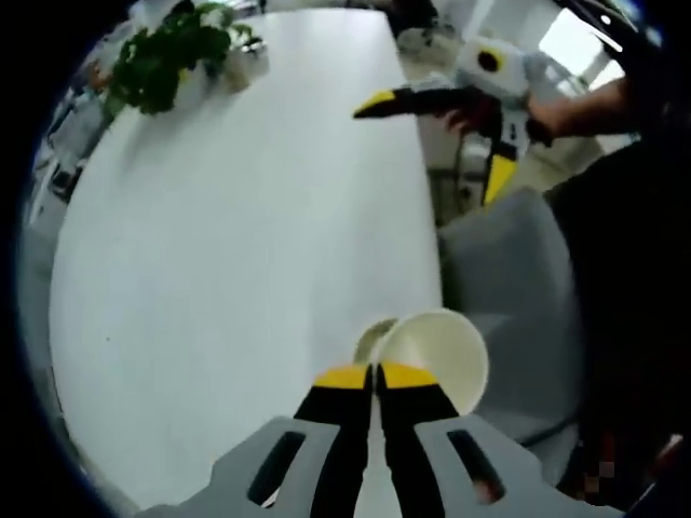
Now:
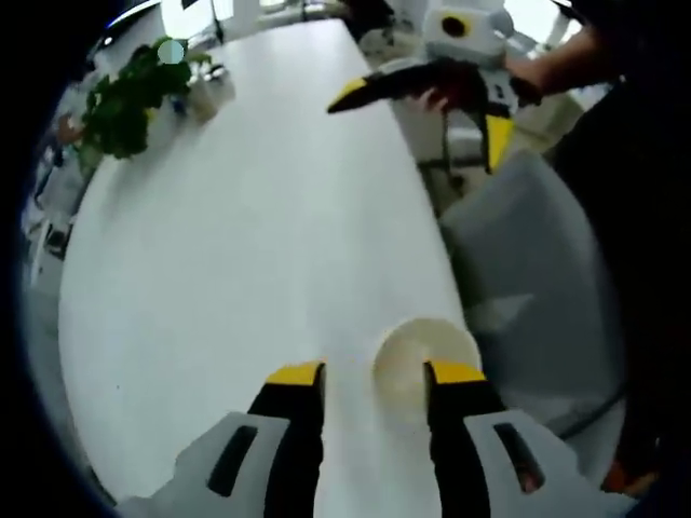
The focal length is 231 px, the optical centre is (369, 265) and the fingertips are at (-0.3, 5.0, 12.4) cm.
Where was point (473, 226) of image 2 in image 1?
[467, 244]
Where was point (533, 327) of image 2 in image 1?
[505, 346]
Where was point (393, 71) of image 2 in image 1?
[422, 90]
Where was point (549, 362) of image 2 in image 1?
[514, 380]
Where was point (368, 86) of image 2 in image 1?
[396, 100]
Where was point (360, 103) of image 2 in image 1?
[385, 113]
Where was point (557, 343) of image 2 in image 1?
[524, 365]
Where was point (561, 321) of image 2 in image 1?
[531, 346]
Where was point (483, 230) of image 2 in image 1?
[475, 250]
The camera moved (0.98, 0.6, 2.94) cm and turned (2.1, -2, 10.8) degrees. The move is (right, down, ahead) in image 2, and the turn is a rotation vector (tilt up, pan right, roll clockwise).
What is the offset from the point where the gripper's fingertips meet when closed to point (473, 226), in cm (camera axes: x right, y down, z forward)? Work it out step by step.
Match in image 1: (467, 244)
Lens distortion: small
Corrected for the turn = (467, 244) rotated by (-2.1, 2, -10.8) degrees = (471, 233)
Disparity in y = 233 − 226 = 7 px, too small to triangulate
Estimated depth ≈ 26.2 cm
Right of the camera ≈ 12.9 cm
Down from the camera ≈ -4.9 cm
Offset = (right, down, depth) − fingertips = (12.9, -4.9, 26.2) − (-0.3, 5.0, 12.4) = (13.2, -9.9, 13.8) cm
Between the fingers? no
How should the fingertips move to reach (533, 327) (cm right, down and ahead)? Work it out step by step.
Match in image 1: (505, 346)
Lens distortion: too large to triangulate
Estimated depth ≈ 20.4 cm
Right of the camera ≈ 18.5 cm
Down from the camera ≈ 7.0 cm
Offset = (right, down, depth) − fingertips = (18.5, 7.0, 20.4) − (-0.3, 5.0, 12.4) = (18.8, 2.0, 8.0) cm
Between the fingers? no
